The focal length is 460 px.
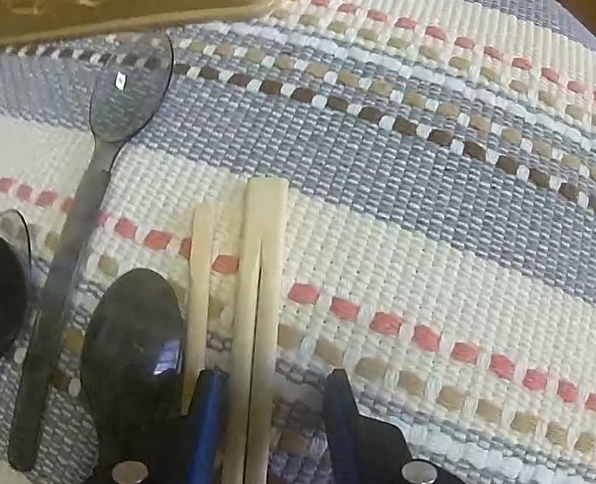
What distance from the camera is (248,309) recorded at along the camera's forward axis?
0.135 metres

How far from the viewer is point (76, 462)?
12.1 centimetres

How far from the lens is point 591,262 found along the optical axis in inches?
5.39

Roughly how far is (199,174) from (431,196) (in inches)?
3.11

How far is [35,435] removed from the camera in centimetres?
12.3

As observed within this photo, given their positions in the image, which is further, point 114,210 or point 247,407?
point 114,210

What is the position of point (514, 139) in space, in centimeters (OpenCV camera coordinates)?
(8.1, -3.9, 15.4)

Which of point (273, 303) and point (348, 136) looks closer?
point (273, 303)

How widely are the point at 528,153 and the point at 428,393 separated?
9.5 cm

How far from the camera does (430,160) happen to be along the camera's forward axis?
0.152 meters

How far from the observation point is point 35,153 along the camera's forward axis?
16.3 centimetres

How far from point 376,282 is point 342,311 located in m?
0.014

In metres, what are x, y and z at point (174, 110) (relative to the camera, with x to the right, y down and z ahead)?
(-0.047, -0.051, 0.165)

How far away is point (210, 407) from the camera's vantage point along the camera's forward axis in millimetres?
100

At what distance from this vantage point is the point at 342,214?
14.7 cm

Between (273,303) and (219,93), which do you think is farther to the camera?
(219,93)

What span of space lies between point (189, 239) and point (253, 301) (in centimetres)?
3.1
